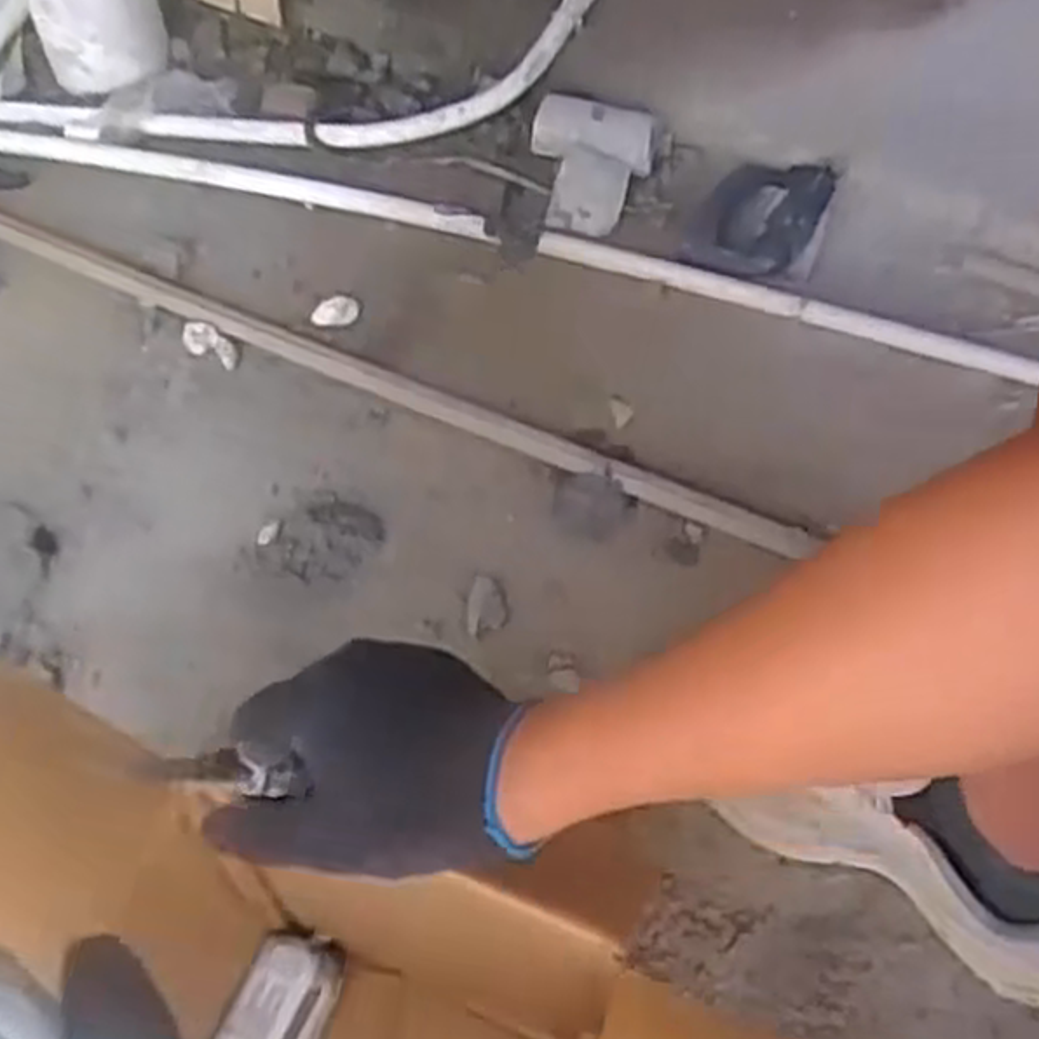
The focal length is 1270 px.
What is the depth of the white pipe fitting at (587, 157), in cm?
110.0
